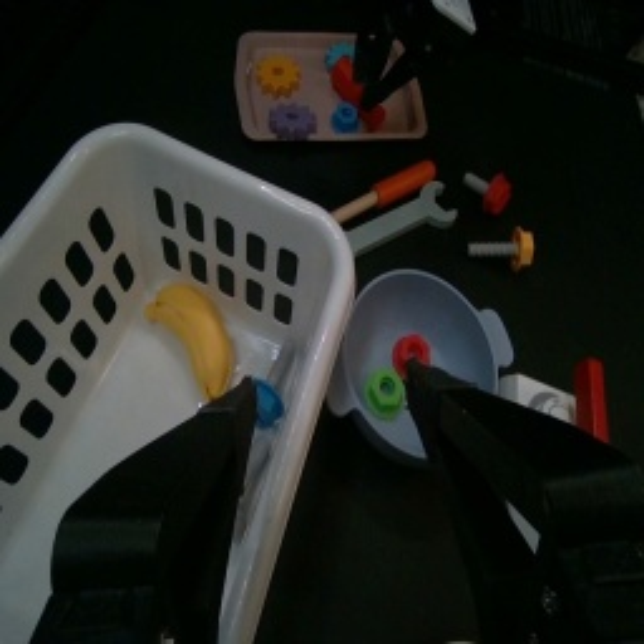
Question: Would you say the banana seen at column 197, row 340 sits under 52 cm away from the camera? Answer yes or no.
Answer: Yes.

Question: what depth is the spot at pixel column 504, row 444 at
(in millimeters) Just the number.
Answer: 74

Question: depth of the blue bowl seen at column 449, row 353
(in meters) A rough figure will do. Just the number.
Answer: 0.36

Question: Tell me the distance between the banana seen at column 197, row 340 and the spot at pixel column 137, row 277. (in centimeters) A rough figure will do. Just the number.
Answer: 8

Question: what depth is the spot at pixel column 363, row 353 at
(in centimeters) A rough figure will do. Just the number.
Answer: 35

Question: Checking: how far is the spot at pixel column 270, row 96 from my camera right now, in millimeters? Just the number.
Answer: 479

